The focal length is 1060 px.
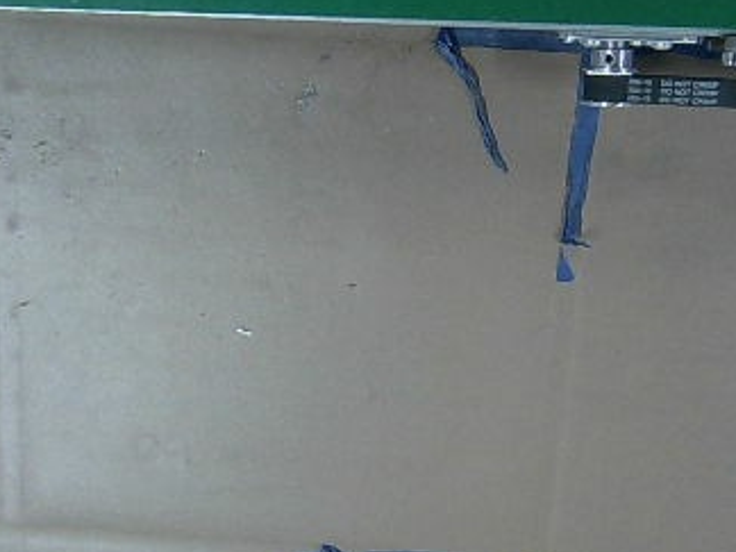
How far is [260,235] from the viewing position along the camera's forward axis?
0.460 m

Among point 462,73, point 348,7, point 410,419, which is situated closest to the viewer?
point 348,7

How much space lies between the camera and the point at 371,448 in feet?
1.567

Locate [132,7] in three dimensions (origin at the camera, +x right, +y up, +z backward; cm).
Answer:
(-8.2, 9.3, -37.1)

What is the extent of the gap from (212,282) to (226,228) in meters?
0.025

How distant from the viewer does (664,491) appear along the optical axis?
1.554ft

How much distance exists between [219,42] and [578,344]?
0.660ft

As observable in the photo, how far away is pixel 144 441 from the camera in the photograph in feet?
1.584

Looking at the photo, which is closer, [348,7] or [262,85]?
[348,7]

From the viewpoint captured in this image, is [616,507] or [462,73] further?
[616,507]

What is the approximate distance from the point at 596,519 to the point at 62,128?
0.962ft

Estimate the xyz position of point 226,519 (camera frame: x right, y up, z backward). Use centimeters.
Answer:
(-6.6, -11.3, -48.9)

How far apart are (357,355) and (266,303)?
4.6cm

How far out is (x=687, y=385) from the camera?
46.3cm

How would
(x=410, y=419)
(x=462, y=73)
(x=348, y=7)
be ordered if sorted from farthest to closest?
(x=410, y=419) > (x=462, y=73) > (x=348, y=7)

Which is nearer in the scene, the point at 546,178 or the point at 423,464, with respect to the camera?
the point at 546,178

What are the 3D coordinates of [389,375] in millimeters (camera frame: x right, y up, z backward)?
(10, -45, -470)

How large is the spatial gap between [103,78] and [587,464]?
271mm

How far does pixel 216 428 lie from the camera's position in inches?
18.88

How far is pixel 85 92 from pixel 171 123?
1.52 inches

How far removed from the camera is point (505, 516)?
48.1cm

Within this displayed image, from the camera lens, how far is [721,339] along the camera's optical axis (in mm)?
458

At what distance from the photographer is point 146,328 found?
1.548 feet
